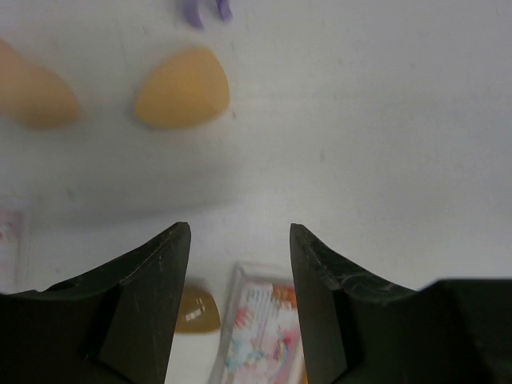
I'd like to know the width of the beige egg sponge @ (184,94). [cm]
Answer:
around 3.5 centimeters
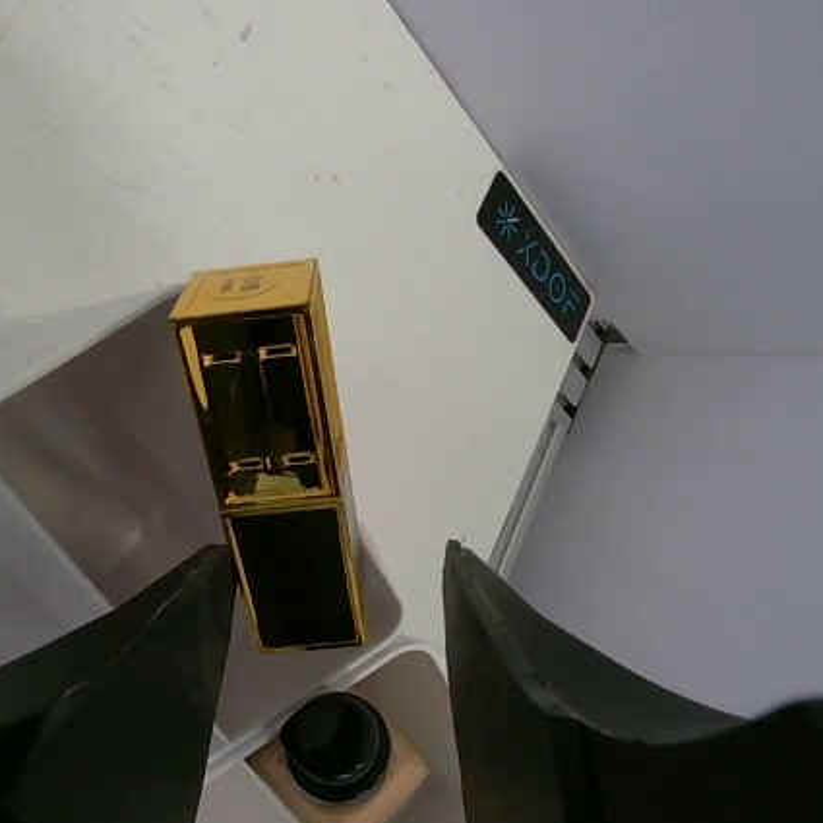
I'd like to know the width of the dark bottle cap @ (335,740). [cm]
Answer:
around 2.1 centimeters
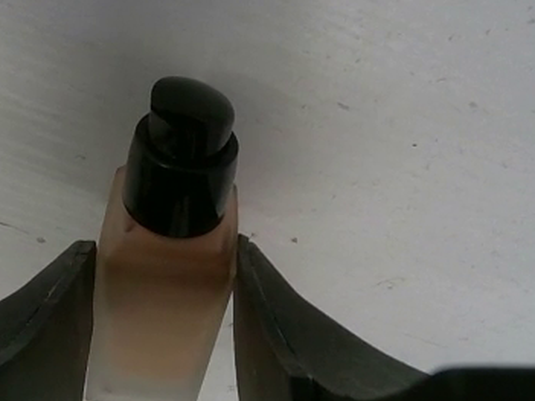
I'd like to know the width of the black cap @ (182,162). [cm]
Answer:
around 2.1 centimeters
